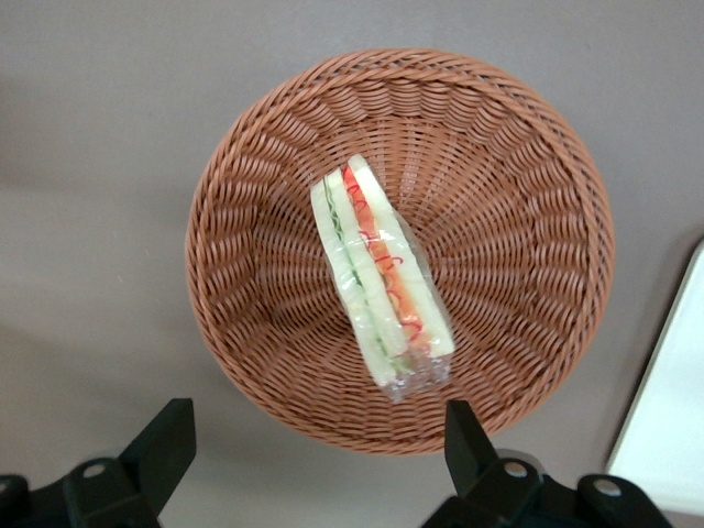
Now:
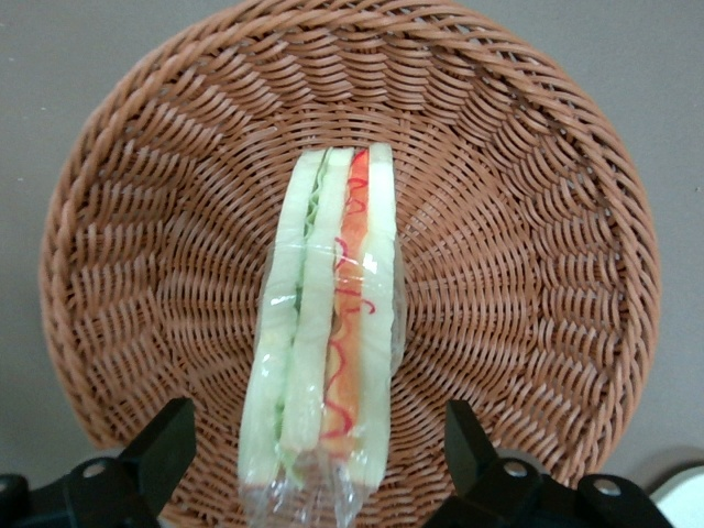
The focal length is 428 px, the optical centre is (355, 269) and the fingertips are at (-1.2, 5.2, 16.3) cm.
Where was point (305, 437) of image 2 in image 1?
[399, 346]
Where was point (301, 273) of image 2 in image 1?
[351, 262]
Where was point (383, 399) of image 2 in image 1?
[431, 306]
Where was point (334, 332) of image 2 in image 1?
[387, 285]
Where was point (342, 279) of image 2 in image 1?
[375, 253]
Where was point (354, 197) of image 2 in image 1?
[356, 199]
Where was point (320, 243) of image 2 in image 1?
[352, 239]
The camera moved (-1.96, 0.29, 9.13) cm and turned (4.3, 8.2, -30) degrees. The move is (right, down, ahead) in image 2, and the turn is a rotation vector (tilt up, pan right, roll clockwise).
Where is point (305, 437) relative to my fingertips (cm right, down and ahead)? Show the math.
Same point in image 1: (399, 346)
Lens distortion: small
Without the rotation = (399, 346) rotated by (-4.3, -8.2, 30) degrees = (287, 375)
Parallax in y = 375 - 437 = -62 px
Pixels from centre = 375 - 269 = 106 px
Depth = (focal length * move down - pixels from centre * move ahead) / parallax = (428 * 0.29 - 106 * 9.13) / (-62) = (124.12 - 967.78) / (-62) = -843.66 / (-62) = 13.6 cm
Right of the camera = (x - centre x) * depth / focal length = (305 - 355) * 13.6 / 428 = -1.6 cm
Down from the camera = (y - centre y) * depth / focal length = (437 - 269) * 13.6 / 428 = 5.3 cm
From the fingertips = (right, down, depth) - fingertips = (-1.6, 5.3, 13.6) - (-1.2, 5.2, 16.3) = (-0.4, 0.1, -2.7) cm
Between the fingers? maybe
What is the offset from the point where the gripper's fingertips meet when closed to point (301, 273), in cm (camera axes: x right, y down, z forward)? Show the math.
Same point in image 1: (351, 262)
Lens distortion: small
Without the rotation = (351, 262) rotated by (-4.3, -8.2, 30) degrees = (288, 276)
Parallax in x = 288 - 301 = -13 px
Pixels from centre = 288 - 355 = -67 px
Depth = (focal length * move right - pixels from centre * move ahead) / parallax = (428 * (-1.96) - (-67) * 9.13) / (-13) = (-838.88 - (-611.71)) / (-13) = -227.17 / (-13) = 17.5 cm
Right of the camera = (x - centre x) * depth / focal length = (301 - 355) * 17.5 / 428 = -2.2 cm
Down from the camera = (y - centre y) * depth / focal length = (273 - 269) * 17.5 / 428 = 0.2 cm
From the fingertips = (right, down, depth) - fingertips = (-2.2, 0.2, 17.5) - (-1.2, 5.2, 16.3) = (-1.0, -5.0, 1.2) cm
Between the fingers? no
